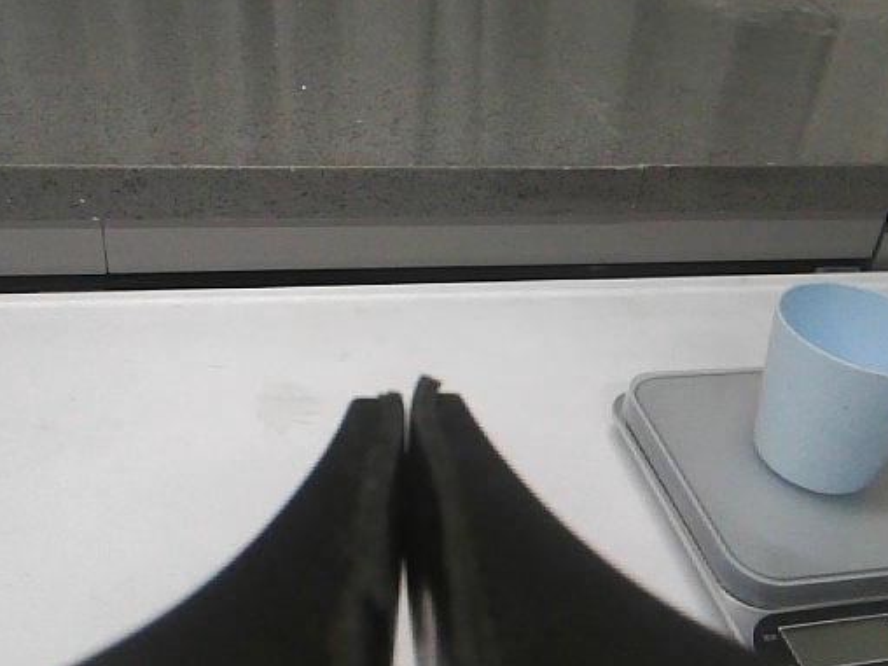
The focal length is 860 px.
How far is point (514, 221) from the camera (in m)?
0.615
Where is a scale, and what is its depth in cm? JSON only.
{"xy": [841, 588], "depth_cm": 37.3}
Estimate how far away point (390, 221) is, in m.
0.599
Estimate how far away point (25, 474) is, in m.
0.447
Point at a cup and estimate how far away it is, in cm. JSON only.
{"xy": [820, 432], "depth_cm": 39.0}
